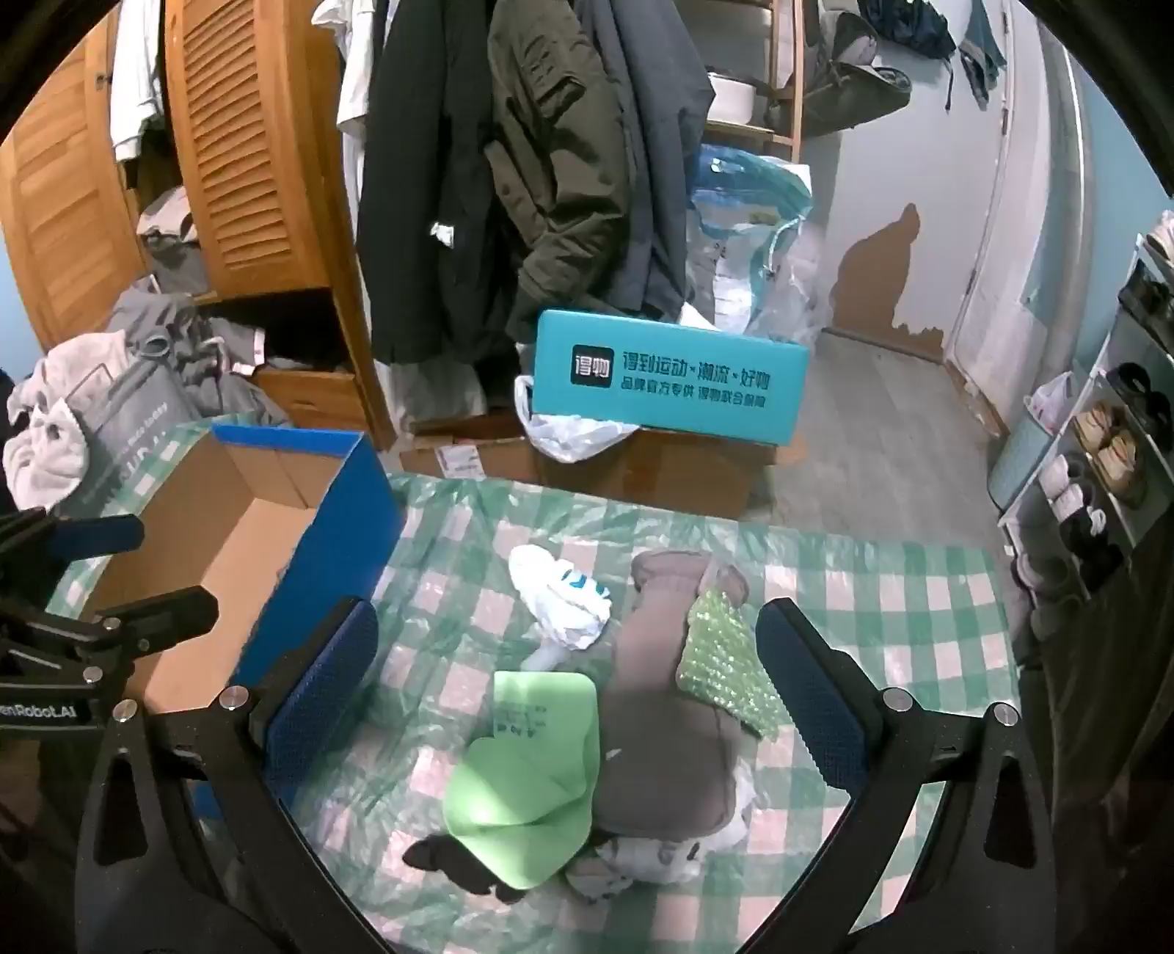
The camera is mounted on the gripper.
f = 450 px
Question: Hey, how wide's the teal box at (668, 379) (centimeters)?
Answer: Looks like 13.6 centimeters.

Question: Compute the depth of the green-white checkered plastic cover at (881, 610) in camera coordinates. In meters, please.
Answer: 0.325 meters from the camera.

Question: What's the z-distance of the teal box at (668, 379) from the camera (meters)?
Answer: Approximately 0.539 meters.

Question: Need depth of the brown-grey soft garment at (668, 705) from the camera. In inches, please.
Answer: Maybe 10.3 inches.

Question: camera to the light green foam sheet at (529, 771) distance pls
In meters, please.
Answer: Its depth is about 0.239 meters.

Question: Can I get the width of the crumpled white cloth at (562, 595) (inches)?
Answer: Just about 1.9 inches.

